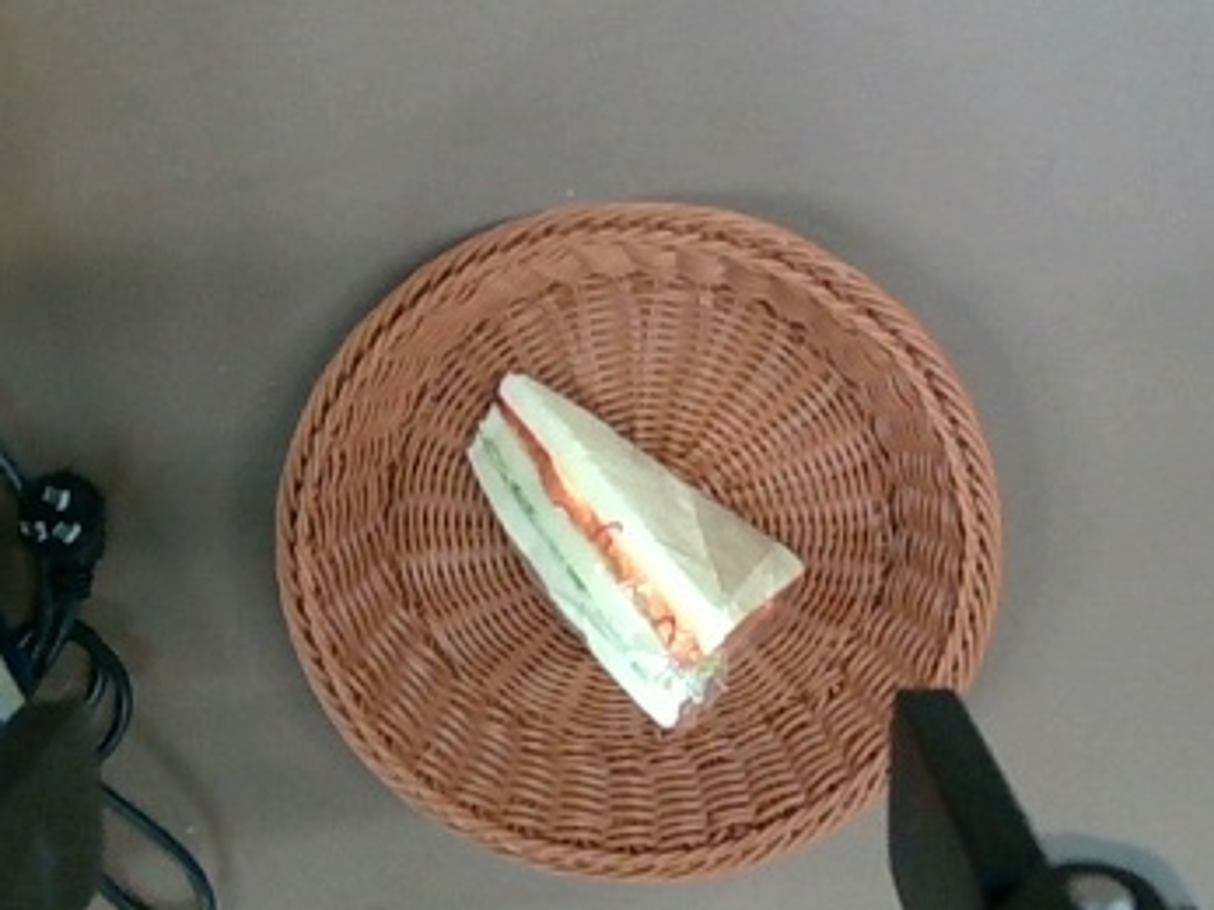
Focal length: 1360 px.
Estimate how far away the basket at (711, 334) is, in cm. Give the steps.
Real size ≈ 28.9 cm
Edge pixels: (419, 805), (850, 271)
Size in pixels = √((850 - 419)² + (805 - 271)²) = 686 px
Depth = focal length · real size / size in pixels = 1360 · 28.9 / 686 = 57.3 cm
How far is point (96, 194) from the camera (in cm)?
57.6
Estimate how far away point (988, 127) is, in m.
0.572
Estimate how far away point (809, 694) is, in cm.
60.1
